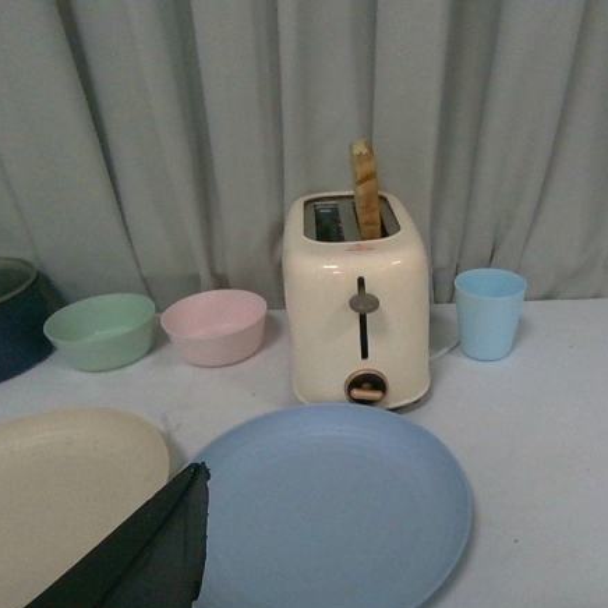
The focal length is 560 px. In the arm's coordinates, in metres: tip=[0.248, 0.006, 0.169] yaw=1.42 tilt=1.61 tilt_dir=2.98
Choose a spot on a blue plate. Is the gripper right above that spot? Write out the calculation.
Blue plate: pixel (327, 518)
Going straight down, the gripper lands: below the image
Offset right in the image ≈ -0.046 m
Offset up in the image ≈ 0.237 m
Image right, in the arm's axes = (cos(yaw), sin(yaw)) = (cos(1.42), sin(1.42)) = (0.150, 0.989)
Image up, in the arm's axes = (-sin(yaw), cos(yaw)) = (-0.989, 0.150)
Move = offset right · image right + offset up · image up = -0.046 · (0.150, 0.989) + 0.237 · (-0.989, 0.150) = (-0.241, -0.010) m
Target = tip + move = (0.248, 0.006) + (-0.241, -0.010) = (0.007, -0.004) m
Length of the move = √((-0.241)² + (-0.010)²) = 0.241 m
Lined up (within 0.02 m)? 0.241 ≥ 0.02, so no
